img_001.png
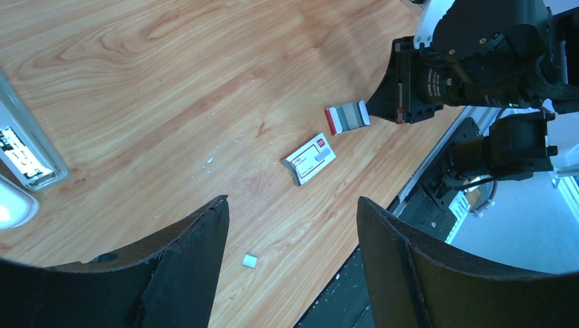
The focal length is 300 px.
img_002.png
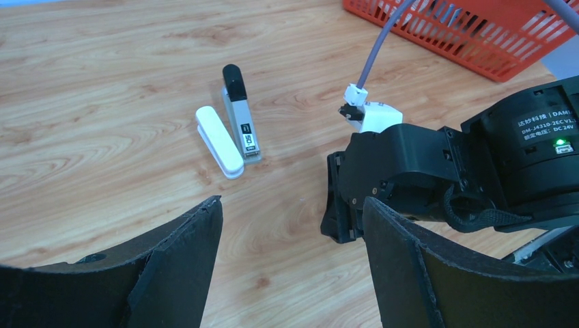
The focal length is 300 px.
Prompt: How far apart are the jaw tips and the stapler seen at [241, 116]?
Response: 30.3 centimetres

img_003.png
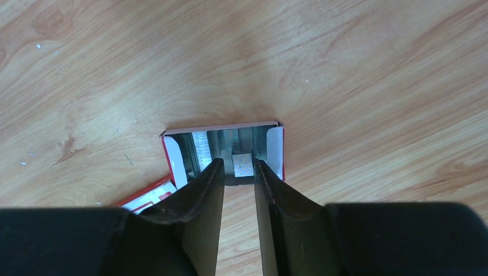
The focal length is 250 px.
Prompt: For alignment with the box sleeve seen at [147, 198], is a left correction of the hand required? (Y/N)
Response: Y

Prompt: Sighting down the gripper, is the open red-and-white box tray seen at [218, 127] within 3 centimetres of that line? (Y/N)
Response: Y

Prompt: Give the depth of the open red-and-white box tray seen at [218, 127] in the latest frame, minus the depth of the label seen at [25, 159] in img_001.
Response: -8.0 centimetres

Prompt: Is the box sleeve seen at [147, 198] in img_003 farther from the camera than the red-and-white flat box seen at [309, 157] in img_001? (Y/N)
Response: N

